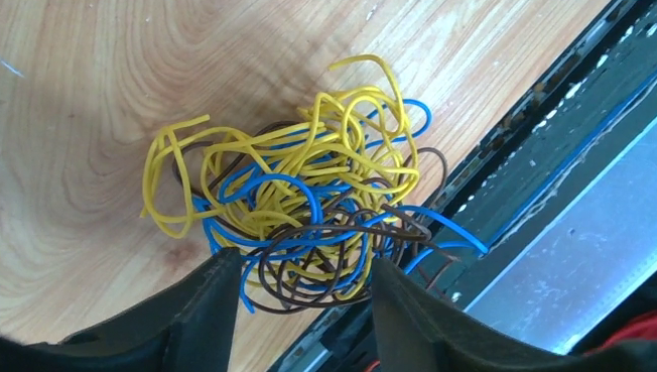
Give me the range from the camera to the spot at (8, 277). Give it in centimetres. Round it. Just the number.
15
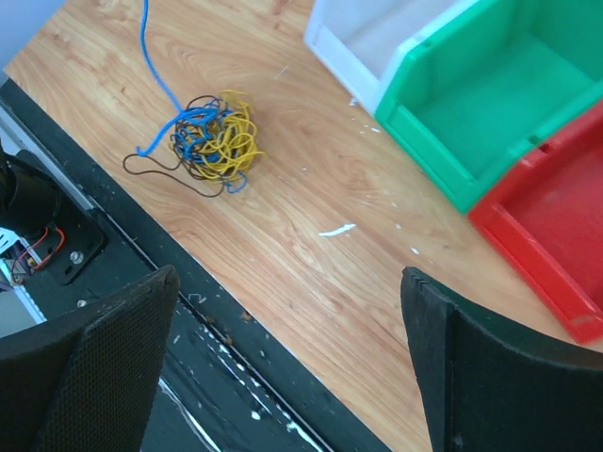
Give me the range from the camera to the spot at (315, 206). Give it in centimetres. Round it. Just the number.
39
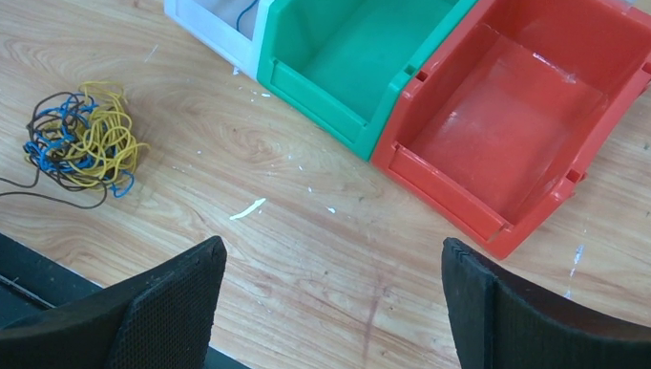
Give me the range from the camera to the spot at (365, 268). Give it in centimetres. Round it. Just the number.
32
